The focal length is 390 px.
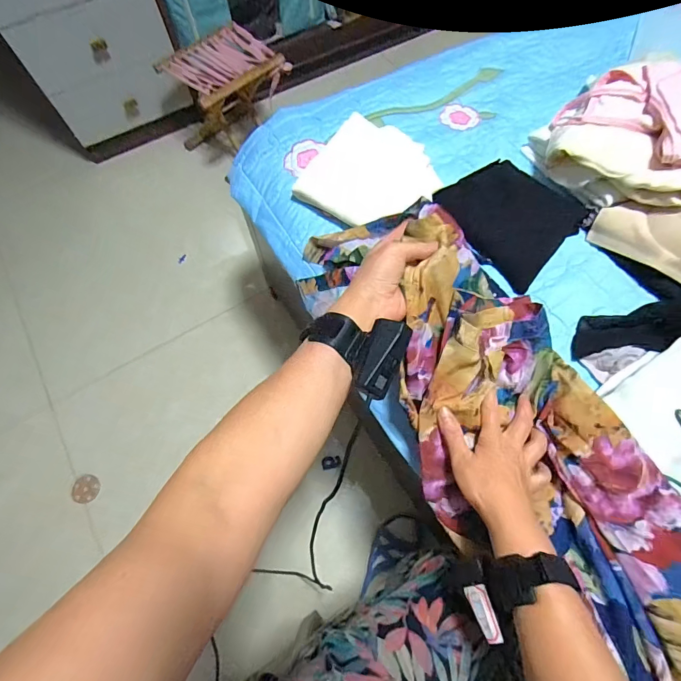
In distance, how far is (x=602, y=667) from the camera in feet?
0.88

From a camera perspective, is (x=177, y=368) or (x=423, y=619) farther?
(x=177, y=368)

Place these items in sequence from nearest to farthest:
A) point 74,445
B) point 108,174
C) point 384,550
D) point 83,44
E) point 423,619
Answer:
point 423,619
point 384,550
point 74,445
point 83,44
point 108,174

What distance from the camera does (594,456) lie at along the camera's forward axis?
41.2cm

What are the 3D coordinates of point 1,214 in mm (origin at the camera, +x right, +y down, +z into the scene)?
(-1020, -378, 1161)

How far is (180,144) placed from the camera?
4.490 feet

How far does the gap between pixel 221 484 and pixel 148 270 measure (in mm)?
1084

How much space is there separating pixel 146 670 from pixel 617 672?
30.8 cm

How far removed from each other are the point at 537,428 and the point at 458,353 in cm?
15.0

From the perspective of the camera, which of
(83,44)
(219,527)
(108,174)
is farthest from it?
(108,174)

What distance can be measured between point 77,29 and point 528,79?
3.912 ft

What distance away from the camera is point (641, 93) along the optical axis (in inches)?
21.88

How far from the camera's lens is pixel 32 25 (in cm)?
101.3

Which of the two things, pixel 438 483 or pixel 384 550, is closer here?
pixel 438 483

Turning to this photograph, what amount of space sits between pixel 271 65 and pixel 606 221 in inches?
41.32

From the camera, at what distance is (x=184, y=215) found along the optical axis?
4.071ft

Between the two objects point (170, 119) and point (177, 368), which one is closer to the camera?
point (177, 368)

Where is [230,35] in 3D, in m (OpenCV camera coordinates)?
(-0.345, -0.959, 1.215)

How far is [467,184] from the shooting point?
2.036ft

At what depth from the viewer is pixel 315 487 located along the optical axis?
93.4 centimetres

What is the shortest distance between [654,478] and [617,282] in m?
0.29

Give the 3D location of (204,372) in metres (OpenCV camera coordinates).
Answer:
(-0.388, 0.092, 1.098)

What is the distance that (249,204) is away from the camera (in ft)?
2.16
